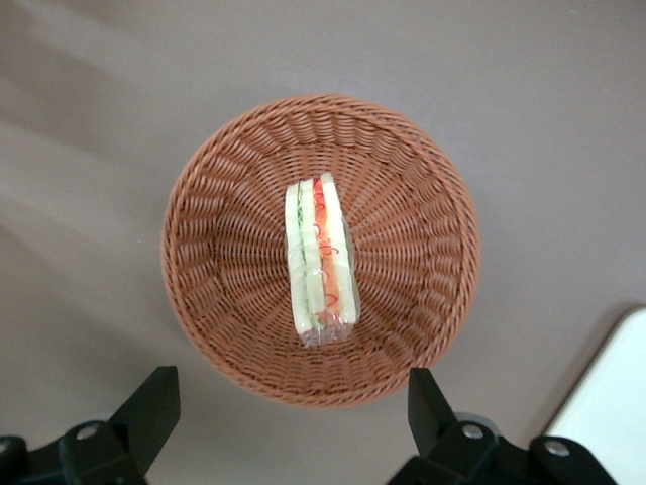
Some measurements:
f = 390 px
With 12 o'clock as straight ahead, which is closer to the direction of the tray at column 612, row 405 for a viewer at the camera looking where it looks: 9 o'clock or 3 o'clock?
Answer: 3 o'clock
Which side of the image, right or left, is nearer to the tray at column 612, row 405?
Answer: Right
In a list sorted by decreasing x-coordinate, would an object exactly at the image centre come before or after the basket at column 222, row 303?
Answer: Before
